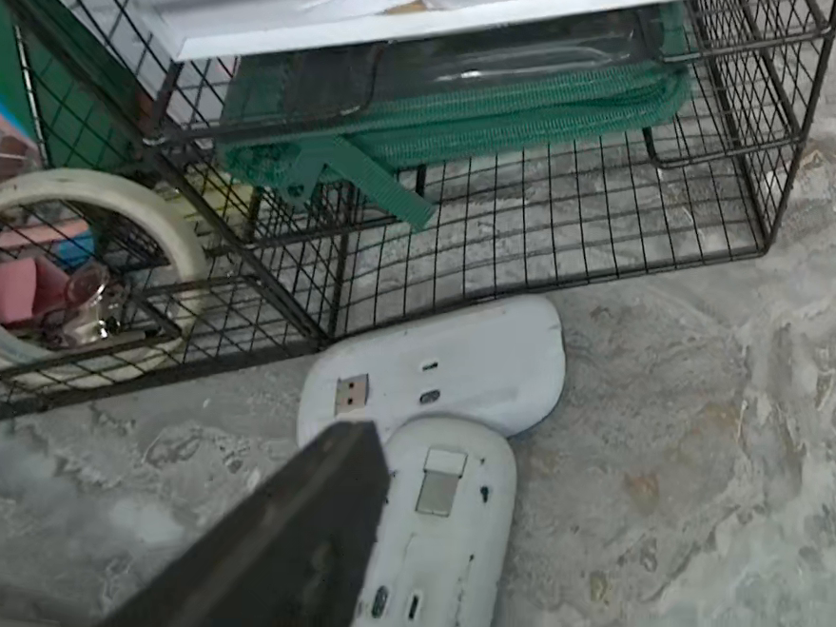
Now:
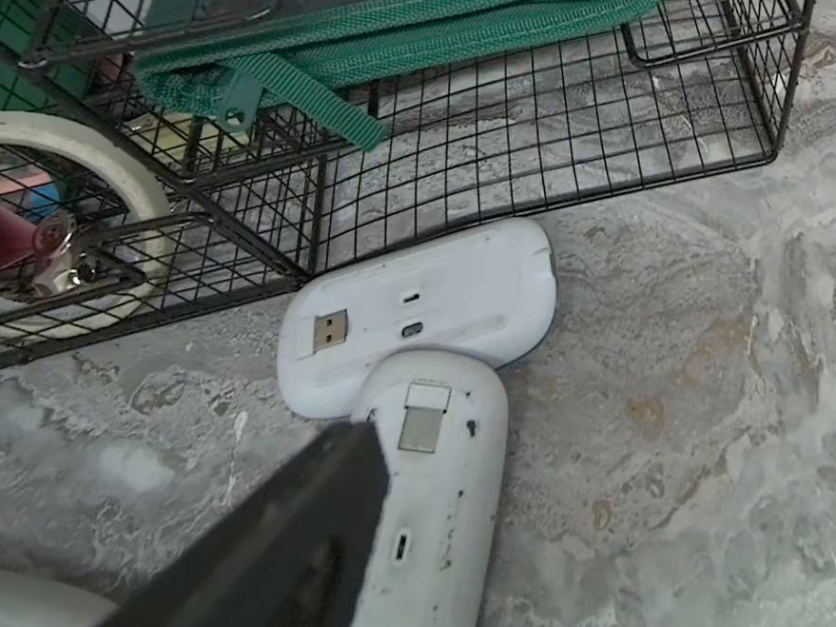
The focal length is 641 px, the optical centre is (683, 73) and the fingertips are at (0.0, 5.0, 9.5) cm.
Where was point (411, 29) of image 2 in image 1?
[461, 122]
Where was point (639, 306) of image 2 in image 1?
[638, 385]
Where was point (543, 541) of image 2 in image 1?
[541, 610]
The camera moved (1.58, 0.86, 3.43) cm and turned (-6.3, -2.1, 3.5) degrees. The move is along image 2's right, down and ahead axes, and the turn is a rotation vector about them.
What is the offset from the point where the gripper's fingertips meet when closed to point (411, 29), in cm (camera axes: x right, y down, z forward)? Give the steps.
Match in image 1: (461, 122)
Lens distortion: small
With the camera's turn undone = (461, 122) rotated by (6.3, 2.1, -3.5) degrees = (489, 64)
Shift in x = 489 - 411 = 78 px
Pixels from centre = 489 - 683 = -194 px
Depth = (focal length × move right - pixels from centre × move ahead) / shift = (641 × 1.58 - (-194) × 3.43) / 78 = (1012.78 - (-665.42)) / 78 = 1678.2 / 78 = 21.5 cm
Right of the camera = (x - centre x) × depth / focal length = (411 - 683) × 21.5 / 641 = -9.1 cm
Down from the camera = (y - centre y) × depth / focal length = (29 - 73) × 21.5 / 641 = -1.5 cm
Offset = (right, down, depth) - fingertips = (-9.1, -1.5, 21.5) - (0.0, 5.0, 9.5) = (-9.1, -6.5, 12.0) cm
Would closing now pinch that exact spot? no
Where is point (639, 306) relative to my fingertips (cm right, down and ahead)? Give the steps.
Match in image 1: (638, 385)
Lens distortion: small
With the camera's turn undone = (638, 385) rotated by (6.3, 2.1, -3.5) degrees = (679, 303)
Shift in x = 679 - 639 = 40 px
Pixels from centre = 679 - 683 = -4 px
Depth = (focal length × move right - pixels from centre × move ahead) / shift = (641 × 1.58 - (-4) × 3.43) / 40 = (1012.78 - (-13.72)) / 40 = 1026.5 / 40 = 25.7 cm
Right of the camera ≈ -1.7 cm
Down from the camera ≈ 8.8 cm
Offset = (right, down, depth) - fingertips = (-1.7, 8.8, 25.7) - (0.0, 5.0, 9.5) = (-1.7, 3.8, 16.2) cm
Would closing now pinch that exact spot? no
